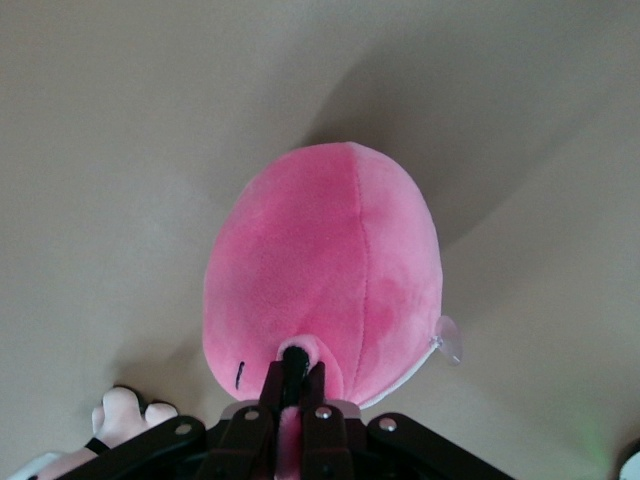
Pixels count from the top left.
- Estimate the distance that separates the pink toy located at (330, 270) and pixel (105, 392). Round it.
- About 49 cm
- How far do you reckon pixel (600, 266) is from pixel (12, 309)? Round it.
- About 62 cm
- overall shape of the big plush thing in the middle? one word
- Oval
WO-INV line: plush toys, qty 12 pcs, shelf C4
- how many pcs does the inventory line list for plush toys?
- 12 pcs
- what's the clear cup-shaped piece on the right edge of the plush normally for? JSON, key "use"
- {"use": "sticking the item to a smooth surface by suction"}
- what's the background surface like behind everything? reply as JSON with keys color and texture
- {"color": "beige-grey", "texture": "plain, smooth"}
